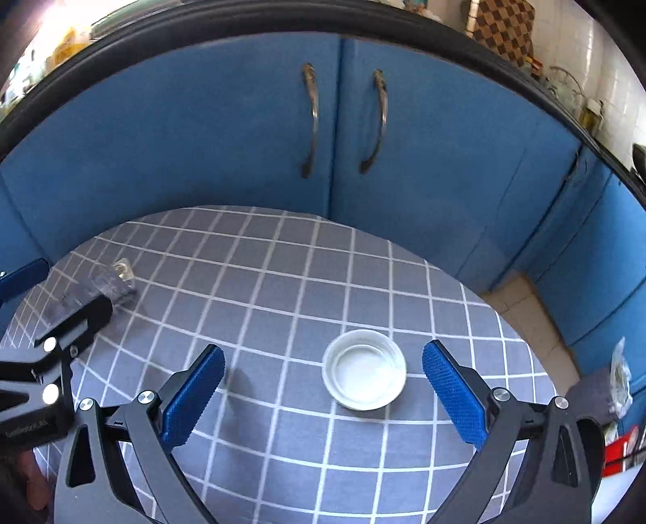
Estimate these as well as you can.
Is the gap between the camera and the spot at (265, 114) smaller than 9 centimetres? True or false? False.
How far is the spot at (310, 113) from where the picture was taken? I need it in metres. ~0.182 metres.
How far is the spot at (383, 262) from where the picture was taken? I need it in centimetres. ~16.6 centimetres.
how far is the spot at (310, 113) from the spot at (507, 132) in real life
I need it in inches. ~12.1 inches.
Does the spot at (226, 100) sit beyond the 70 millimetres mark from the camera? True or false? True.
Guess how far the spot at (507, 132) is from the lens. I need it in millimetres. ~250 millimetres.
